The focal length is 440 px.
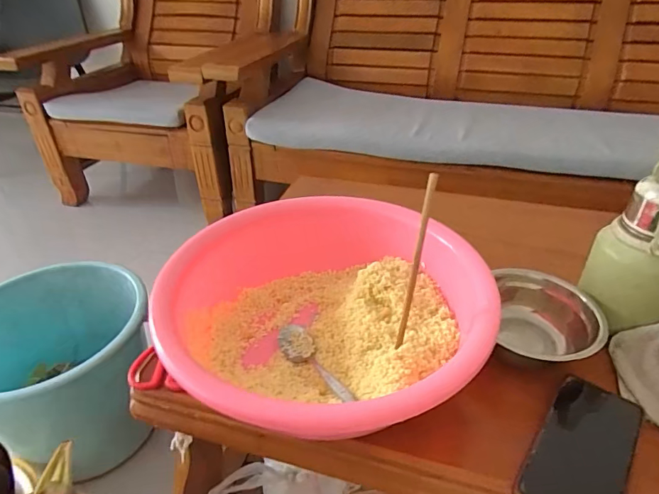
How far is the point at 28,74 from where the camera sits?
5.205 feet

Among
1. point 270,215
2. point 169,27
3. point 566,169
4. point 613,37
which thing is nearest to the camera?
point 270,215

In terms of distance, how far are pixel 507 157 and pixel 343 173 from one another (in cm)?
47.0

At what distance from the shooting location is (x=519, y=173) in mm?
1154

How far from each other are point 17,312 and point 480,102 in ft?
4.97

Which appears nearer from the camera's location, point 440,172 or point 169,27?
point 440,172

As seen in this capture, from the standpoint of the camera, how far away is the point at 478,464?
16.63 inches

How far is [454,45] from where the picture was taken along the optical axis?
1.57 m

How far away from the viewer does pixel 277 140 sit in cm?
133.3

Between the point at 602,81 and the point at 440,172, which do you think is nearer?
the point at 440,172

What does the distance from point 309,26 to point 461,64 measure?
561 millimetres

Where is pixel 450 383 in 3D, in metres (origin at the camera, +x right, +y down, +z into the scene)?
(0.098, 0.111, 0.357)

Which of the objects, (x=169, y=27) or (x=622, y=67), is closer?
(x=622, y=67)

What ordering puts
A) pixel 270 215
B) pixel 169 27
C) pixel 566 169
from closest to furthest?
pixel 270 215 → pixel 566 169 → pixel 169 27

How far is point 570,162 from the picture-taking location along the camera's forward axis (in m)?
1.09

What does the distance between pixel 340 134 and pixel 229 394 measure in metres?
1.03

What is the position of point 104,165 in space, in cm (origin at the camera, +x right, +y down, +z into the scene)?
(-103.8, -37.7, 202.6)

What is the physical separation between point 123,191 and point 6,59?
2.437 ft

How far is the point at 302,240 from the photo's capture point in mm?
597

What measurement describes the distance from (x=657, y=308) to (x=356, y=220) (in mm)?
364

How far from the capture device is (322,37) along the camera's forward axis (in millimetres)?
1611

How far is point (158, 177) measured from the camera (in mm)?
2044

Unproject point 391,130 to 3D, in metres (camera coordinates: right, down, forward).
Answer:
(0.185, -0.345, 1.309)
